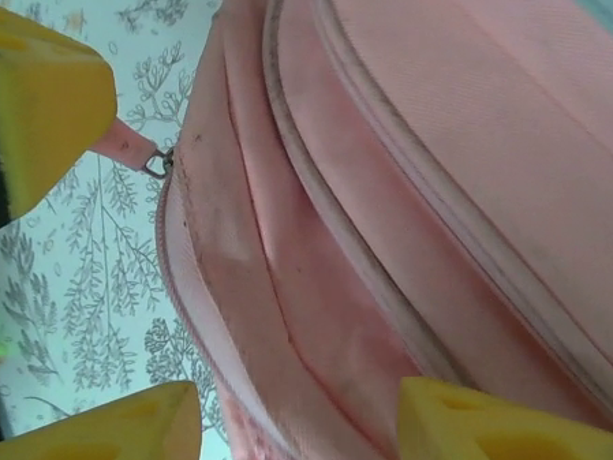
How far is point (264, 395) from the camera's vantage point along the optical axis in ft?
0.413

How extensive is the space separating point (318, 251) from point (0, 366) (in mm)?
241

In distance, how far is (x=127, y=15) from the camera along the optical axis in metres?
0.298

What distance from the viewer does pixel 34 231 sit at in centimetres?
30.3

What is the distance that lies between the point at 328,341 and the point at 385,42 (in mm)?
78

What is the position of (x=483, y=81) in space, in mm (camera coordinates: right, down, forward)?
(43, -36, 128)

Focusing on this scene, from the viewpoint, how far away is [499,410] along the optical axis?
0.257 feet

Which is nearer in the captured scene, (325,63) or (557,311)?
(557,311)

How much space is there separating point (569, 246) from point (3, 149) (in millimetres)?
118

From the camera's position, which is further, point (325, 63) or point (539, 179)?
point (325, 63)

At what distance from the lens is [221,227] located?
5.49 inches

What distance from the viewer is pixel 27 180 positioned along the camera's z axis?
0.350 ft

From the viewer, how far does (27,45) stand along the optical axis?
10.7cm

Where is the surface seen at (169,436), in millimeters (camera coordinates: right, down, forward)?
(-19, 28, 74)

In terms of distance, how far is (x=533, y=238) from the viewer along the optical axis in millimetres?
119

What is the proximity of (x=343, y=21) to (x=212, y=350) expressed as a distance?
9.3 cm

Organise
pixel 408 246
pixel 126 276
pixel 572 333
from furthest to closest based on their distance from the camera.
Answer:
pixel 126 276, pixel 408 246, pixel 572 333

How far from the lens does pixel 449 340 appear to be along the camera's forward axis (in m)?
0.128

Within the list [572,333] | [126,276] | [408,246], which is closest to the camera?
[572,333]

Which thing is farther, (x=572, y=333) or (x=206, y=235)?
(x=206, y=235)

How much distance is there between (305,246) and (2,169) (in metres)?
0.076

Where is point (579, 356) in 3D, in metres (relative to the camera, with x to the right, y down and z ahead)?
(0.057, 0.026, 0.114)

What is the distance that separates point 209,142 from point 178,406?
81 millimetres
